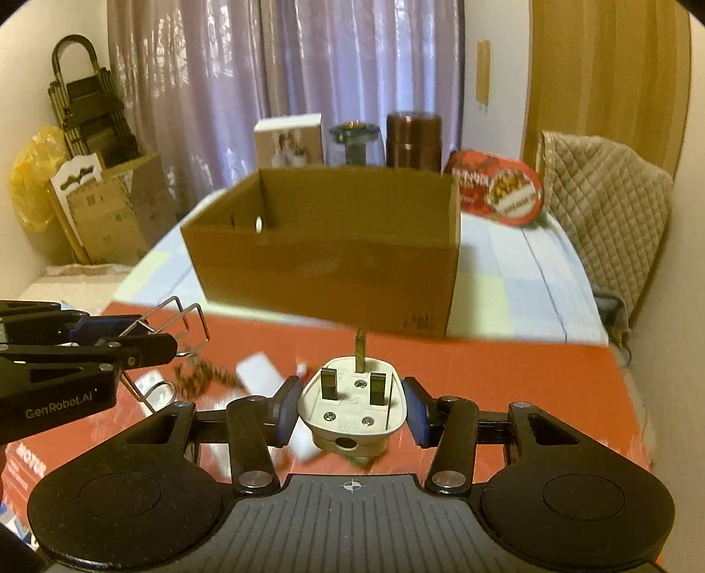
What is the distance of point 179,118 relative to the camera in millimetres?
1371

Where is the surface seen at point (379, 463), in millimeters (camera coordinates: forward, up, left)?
(270, -142, -25)

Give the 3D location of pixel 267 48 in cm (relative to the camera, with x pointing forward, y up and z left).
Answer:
(109.5, 113.0, 37.5)

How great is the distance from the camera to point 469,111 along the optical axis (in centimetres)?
107.7

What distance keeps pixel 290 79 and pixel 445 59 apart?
0.69m

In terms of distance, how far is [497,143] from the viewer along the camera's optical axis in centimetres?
77.7

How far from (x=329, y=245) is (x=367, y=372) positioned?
212 mm

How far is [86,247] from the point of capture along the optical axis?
108.0cm

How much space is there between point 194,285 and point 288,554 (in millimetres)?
509

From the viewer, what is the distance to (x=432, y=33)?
1.02 meters

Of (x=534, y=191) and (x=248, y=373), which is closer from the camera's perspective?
(x=248, y=373)

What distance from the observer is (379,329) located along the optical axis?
1.279 ft

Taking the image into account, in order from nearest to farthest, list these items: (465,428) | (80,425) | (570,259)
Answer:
(465,428), (80,425), (570,259)

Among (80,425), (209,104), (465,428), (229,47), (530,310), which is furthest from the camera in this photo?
(209,104)

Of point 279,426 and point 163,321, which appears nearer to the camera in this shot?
point 279,426

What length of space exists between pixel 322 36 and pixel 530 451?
1.61 meters

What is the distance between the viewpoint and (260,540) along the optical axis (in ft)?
0.13

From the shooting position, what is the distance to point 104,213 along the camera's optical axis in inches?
38.61

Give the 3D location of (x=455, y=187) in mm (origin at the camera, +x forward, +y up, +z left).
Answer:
(422, 162, -143)

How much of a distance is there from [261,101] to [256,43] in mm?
301

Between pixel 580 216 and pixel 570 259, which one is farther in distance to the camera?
pixel 580 216

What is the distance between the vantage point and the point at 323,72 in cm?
121.4

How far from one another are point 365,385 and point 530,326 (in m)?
0.34
